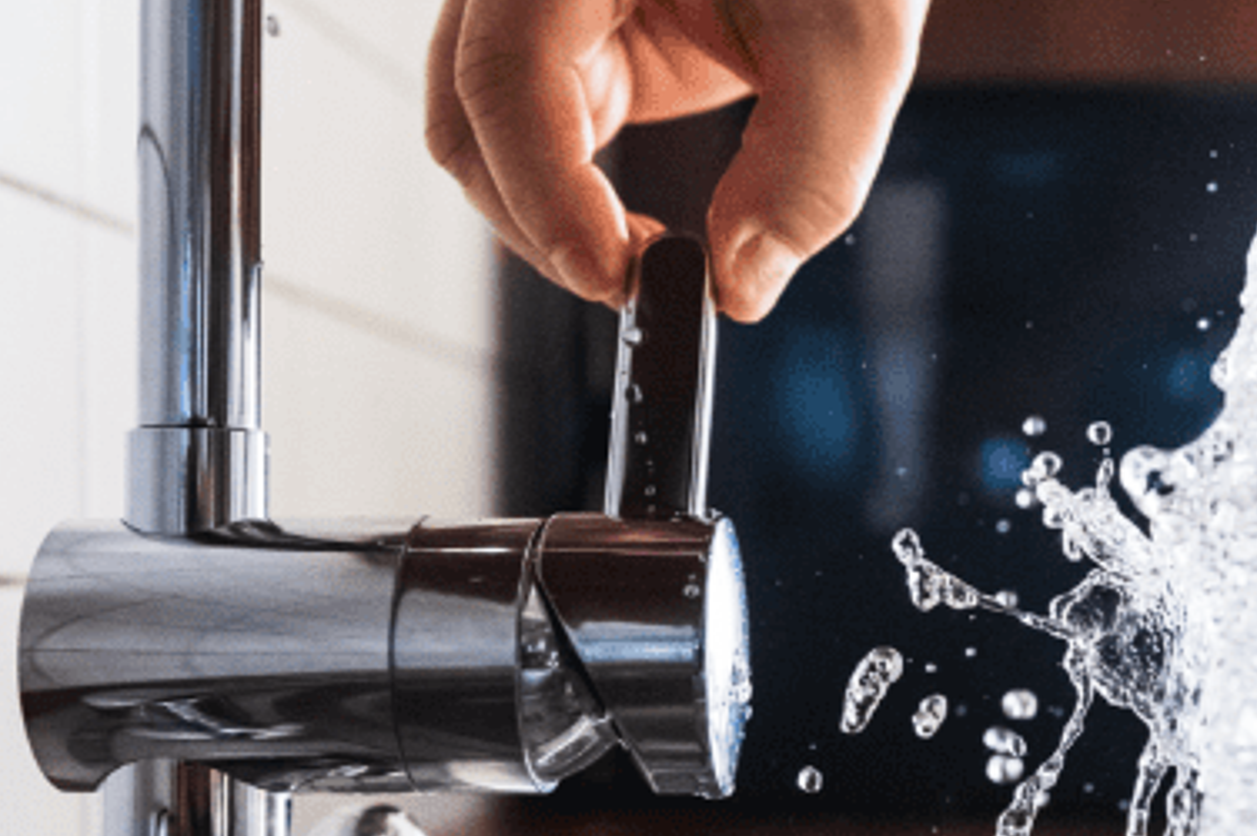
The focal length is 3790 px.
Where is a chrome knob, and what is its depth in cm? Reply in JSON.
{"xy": [663, 546], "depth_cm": 65.2}
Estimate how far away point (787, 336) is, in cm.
97.1
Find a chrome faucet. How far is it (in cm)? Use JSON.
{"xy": [559, 600], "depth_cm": 64.7}
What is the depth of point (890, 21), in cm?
93.8
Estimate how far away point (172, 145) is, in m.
0.677
